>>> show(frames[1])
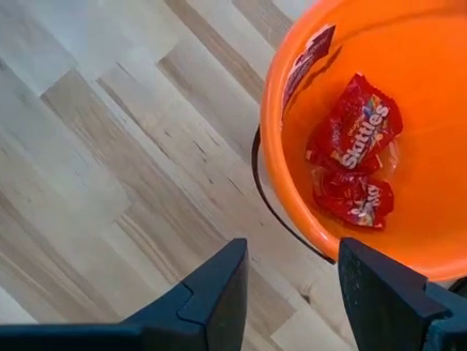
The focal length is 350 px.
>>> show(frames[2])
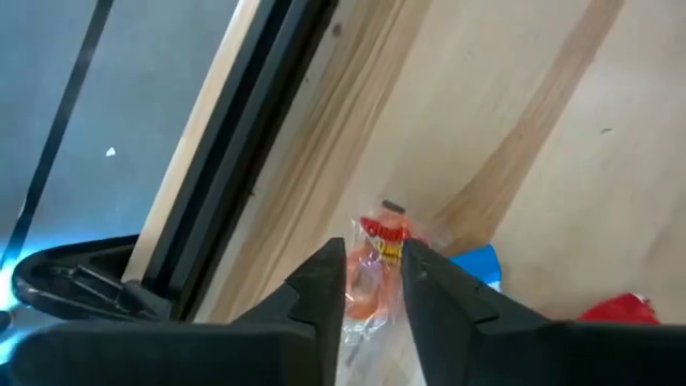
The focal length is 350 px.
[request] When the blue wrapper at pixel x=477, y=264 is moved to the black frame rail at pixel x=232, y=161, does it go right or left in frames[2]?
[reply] Left
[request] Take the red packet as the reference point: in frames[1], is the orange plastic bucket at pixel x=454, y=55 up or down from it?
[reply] Up
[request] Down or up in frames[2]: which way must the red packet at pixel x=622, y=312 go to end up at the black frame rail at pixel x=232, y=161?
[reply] Up
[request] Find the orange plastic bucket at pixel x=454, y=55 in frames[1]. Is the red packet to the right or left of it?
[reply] Left
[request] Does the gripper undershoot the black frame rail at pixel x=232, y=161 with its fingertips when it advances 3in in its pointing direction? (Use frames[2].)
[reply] No
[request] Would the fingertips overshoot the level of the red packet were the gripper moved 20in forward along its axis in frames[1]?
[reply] Yes
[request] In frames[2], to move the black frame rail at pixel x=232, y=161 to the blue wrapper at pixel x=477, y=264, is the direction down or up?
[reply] Down
